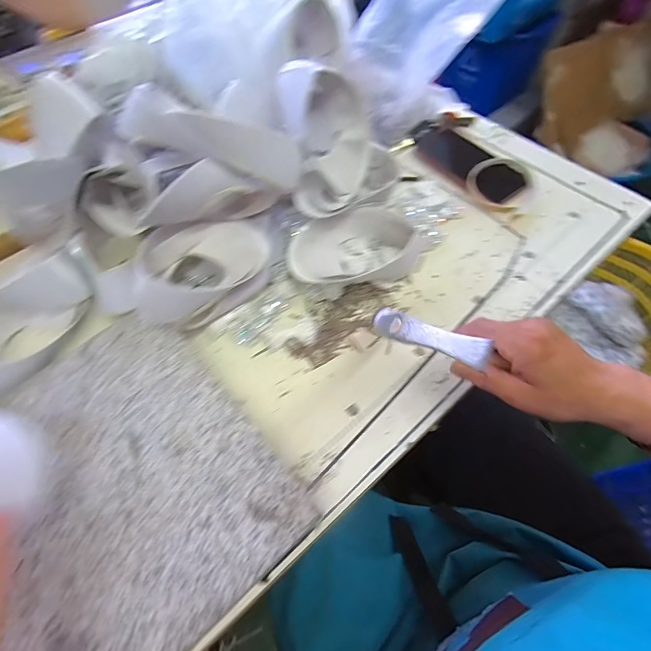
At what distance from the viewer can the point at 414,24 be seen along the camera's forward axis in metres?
0.57

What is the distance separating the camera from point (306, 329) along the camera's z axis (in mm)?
413

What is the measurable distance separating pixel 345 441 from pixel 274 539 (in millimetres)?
105

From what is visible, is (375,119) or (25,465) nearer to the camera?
(25,465)

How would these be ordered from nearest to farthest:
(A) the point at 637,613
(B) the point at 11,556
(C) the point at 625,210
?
(A) the point at 637,613
(B) the point at 11,556
(C) the point at 625,210

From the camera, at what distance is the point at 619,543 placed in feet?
1.56

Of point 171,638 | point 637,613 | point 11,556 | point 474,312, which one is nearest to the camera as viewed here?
point 637,613

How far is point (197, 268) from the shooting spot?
18.17 inches

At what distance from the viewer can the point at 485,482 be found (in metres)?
0.60

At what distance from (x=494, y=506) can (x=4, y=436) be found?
652mm

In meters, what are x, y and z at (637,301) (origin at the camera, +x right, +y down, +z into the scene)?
(0.922, -0.070, 1.076)

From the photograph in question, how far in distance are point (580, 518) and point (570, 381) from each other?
36.8 cm

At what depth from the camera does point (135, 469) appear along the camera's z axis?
0.33 metres

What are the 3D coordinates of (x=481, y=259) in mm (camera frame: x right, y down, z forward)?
(196, -83, 458)

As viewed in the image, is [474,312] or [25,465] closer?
[25,465]

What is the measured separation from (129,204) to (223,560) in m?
0.40

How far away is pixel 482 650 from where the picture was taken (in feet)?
0.78

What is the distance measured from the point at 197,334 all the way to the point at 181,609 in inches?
9.67

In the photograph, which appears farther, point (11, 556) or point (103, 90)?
point (103, 90)

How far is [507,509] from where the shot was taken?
581 millimetres

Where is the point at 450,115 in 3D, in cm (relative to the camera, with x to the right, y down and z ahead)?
(20.1, -33.7, 58.4)

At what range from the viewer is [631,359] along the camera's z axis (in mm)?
1053

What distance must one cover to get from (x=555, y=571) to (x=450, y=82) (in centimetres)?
173.0
